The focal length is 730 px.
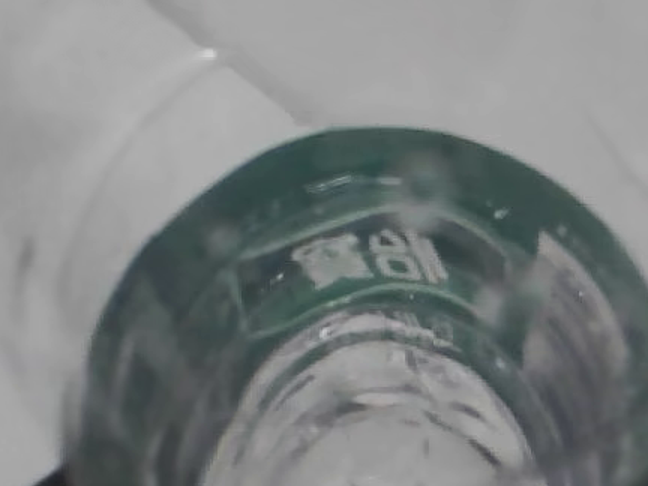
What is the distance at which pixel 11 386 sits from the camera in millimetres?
359

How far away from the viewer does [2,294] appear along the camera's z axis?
0.394 metres

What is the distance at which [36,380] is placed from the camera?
0.363 metres

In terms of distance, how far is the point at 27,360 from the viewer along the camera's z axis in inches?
14.54
